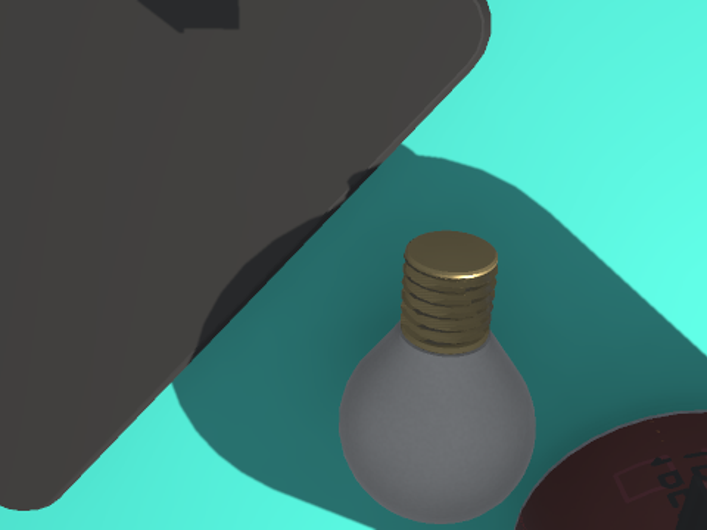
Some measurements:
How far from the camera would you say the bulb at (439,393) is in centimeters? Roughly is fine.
15 centimeters
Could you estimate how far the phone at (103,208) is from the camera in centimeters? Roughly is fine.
16 centimeters
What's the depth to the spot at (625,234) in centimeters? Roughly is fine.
18 centimeters
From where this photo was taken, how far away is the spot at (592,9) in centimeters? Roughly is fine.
15 centimeters
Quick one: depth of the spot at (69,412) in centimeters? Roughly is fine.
18 centimeters
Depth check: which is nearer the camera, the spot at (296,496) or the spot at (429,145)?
the spot at (429,145)
